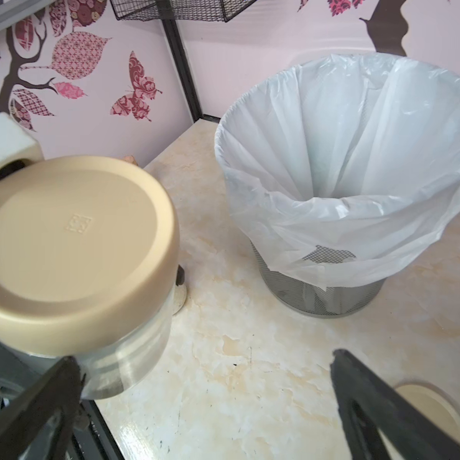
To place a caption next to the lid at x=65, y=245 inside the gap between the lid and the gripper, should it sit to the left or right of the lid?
right
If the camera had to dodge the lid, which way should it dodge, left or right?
right
